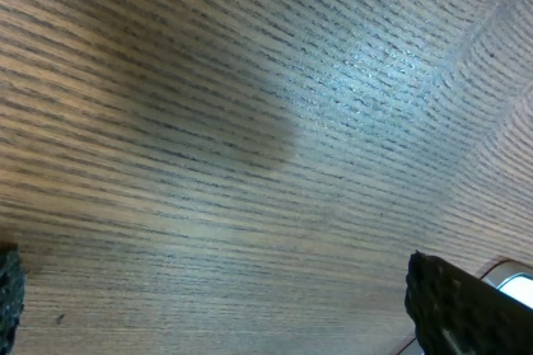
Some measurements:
(1) Along the gripper's forward direction, how far do the fingertips have left to the phone at <519, 280>?
Solution: Around 6.5 cm
(2) To line the hand up with the phone at <519, 280>, how far left or right, and how far up or down?
Solution: 13.6 cm right; 7.2 cm down
